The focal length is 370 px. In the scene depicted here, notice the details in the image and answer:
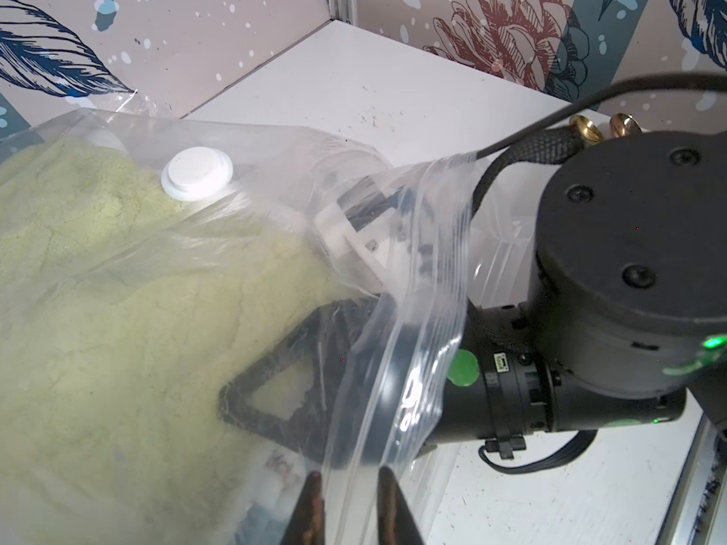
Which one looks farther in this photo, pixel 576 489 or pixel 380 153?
pixel 380 153

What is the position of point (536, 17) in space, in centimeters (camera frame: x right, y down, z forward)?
(25.5, -35.6, 56.7)

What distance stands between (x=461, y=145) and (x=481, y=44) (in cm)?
25.5

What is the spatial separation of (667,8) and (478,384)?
0.574 meters

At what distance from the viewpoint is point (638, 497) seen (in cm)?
28.4

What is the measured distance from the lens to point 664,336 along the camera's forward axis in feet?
0.305

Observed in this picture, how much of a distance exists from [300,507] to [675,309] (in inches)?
3.64

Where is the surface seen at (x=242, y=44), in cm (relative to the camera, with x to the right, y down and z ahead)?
(-21.4, -37.6, 64.2)

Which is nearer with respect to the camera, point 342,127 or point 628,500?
point 628,500

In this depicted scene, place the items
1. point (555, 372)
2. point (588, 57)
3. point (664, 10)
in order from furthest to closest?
1. point (588, 57)
2. point (664, 10)
3. point (555, 372)

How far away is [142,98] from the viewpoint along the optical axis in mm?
553

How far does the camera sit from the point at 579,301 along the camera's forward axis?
3.94 inches

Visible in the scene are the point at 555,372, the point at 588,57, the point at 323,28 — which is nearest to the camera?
the point at 555,372

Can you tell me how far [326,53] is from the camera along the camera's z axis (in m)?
0.660

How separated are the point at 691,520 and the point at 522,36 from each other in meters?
0.601

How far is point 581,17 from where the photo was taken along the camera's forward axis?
0.532 meters

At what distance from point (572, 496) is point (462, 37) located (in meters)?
0.652

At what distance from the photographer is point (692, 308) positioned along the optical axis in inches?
3.40

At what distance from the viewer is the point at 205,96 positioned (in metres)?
0.625

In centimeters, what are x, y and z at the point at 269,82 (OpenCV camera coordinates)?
(-16.1, -29.9, 61.8)

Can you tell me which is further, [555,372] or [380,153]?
[380,153]

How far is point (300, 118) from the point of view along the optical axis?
55.6 cm

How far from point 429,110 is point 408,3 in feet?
0.862
